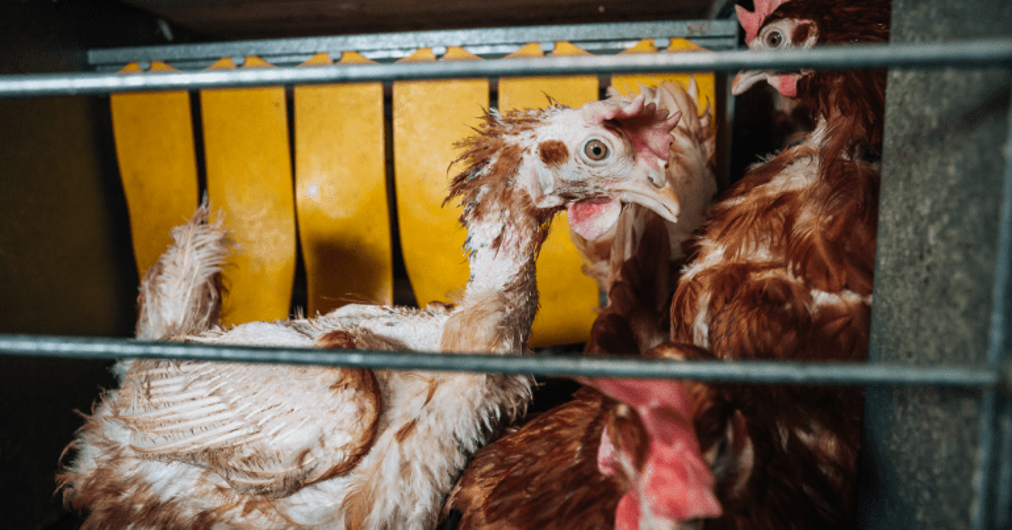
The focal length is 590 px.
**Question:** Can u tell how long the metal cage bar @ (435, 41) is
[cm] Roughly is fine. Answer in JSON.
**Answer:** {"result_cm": 42}

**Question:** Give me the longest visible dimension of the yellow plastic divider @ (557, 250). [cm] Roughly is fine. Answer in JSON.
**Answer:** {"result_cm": 21}

